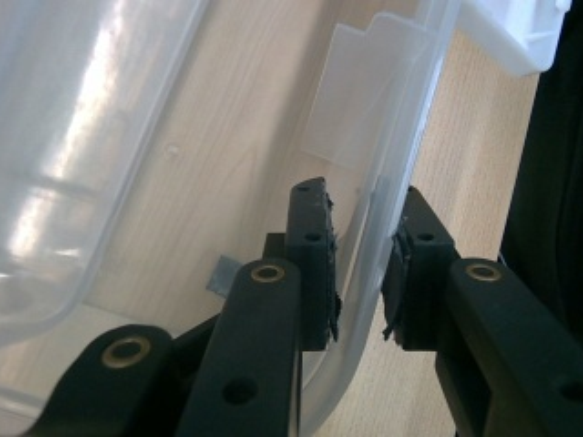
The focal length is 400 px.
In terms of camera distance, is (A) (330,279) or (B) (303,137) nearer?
(A) (330,279)

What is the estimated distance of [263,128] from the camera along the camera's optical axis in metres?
0.181

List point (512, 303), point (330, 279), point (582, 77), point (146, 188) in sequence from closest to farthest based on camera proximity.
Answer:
point (512, 303), point (330, 279), point (146, 188), point (582, 77)

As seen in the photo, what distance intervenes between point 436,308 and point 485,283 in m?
0.015

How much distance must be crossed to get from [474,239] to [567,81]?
5.02 inches

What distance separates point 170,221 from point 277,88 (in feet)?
0.253

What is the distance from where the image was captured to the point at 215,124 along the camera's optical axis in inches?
7.06

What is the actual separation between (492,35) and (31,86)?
0.181 metres

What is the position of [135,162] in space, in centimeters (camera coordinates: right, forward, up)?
(-6.6, 17.4, 2.4)

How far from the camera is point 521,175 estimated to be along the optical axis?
0.217 m

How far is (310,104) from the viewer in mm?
184

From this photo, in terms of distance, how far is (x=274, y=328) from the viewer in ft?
0.207

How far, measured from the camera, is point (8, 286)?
6.47 inches

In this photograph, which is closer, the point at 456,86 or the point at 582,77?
the point at 456,86

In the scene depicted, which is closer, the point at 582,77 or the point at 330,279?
the point at 330,279

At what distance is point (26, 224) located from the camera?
0.168 meters

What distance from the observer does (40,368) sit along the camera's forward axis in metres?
0.161

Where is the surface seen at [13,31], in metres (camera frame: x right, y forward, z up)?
(-0.119, 0.179, 0.080)

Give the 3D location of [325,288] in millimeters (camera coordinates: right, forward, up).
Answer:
(7, 84, -15)

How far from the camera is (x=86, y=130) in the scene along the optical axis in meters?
0.175

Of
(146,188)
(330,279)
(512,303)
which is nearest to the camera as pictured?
(512,303)

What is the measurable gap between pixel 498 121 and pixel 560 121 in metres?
0.056

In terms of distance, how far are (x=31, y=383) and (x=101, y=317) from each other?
0.111ft
